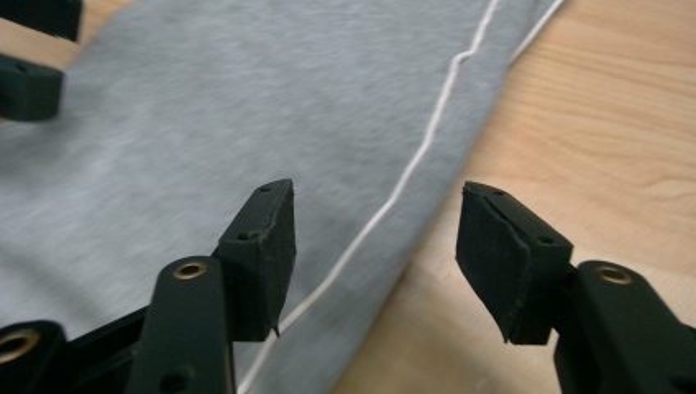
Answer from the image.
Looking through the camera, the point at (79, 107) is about 169 mm away.
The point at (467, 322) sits 121 mm from the camera.
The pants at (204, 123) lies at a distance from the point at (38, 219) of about 76 mm.
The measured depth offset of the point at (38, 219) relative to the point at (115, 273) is 23 mm.
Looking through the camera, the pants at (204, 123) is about 159 mm away.
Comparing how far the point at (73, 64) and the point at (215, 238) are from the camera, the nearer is the point at (215, 238).
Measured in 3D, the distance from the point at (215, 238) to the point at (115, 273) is 36 mm.
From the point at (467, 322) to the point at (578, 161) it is 82 mm.
